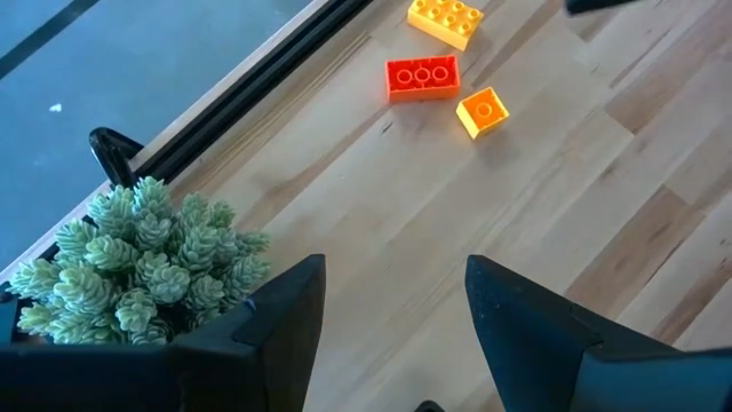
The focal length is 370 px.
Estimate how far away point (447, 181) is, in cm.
33.7
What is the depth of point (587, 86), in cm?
34.8
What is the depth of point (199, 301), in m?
0.21
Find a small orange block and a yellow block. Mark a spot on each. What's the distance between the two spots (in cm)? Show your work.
Small orange block: pixel (482, 110), depth ≈ 32.8 cm
Yellow block: pixel (455, 29), depth ≈ 34.5 cm
Difference across the image ≈ 8.3 cm
Depth difference = 34.5 - 32.8 = 1.7 cm
Total distance = sqrt(difference across the image^2 + depth difference^2) = sqrt(8.3^2 + 1.7^2) = 8.5 cm
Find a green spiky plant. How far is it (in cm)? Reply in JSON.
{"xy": [151, 269], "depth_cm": 20.4}
